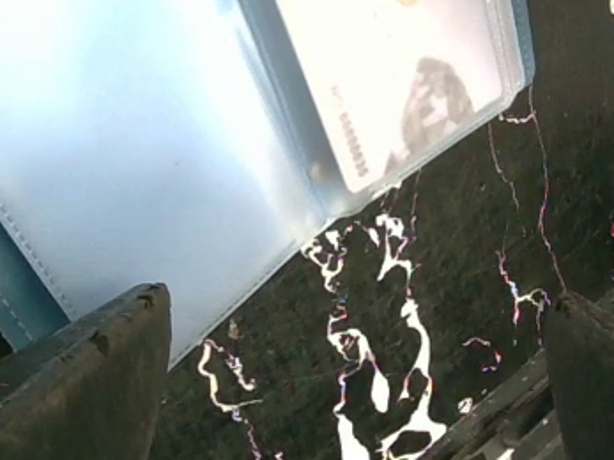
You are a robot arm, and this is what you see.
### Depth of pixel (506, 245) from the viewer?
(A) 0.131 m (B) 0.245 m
B

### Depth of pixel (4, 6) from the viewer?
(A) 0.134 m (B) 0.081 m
A

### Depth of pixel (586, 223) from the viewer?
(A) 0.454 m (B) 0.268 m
B

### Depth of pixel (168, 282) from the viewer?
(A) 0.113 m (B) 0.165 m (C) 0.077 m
B

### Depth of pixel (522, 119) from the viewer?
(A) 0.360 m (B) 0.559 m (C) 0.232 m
C

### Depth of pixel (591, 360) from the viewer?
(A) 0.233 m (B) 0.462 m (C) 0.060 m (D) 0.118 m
D

